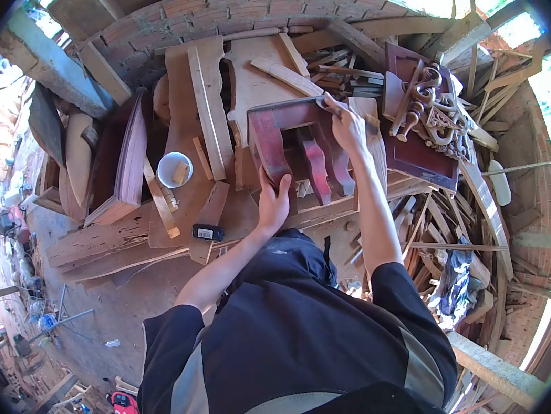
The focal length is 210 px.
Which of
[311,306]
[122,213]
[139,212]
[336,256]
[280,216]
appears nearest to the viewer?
[311,306]

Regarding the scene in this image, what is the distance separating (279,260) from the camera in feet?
1.82

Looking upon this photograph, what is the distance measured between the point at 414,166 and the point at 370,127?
0.24 meters

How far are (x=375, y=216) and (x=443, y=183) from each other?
629 millimetres

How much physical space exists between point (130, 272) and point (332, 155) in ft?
4.18

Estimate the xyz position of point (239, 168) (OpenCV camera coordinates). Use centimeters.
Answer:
(-12.3, -13.2, 71.4)

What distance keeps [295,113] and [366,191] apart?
0.26 meters

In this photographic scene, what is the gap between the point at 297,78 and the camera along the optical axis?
0.76 metres

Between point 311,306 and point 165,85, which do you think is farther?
point 165,85

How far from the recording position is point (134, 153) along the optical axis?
2.168 ft

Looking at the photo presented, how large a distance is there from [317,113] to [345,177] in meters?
0.18

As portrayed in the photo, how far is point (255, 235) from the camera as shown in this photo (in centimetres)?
47.2

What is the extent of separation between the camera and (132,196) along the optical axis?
24.19 inches

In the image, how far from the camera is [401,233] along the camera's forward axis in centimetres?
172.0

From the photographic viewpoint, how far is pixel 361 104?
27.80 inches

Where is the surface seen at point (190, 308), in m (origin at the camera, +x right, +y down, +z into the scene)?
(-0.169, 0.201, 0.360)

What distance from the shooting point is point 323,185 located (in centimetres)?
66.5

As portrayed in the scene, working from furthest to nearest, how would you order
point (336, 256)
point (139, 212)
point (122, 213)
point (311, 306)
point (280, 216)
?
point (336, 256)
point (139, 212)
point (122, 213)
point (280, 216)
point (311, 306)

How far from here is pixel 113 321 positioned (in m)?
1.32

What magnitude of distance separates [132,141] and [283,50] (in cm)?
77.2

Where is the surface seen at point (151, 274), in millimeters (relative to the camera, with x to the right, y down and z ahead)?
(-1015, 548, 1446)

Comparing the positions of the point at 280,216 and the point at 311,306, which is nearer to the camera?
the point at 311,306

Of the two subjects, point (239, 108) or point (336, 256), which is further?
point (336, 256)
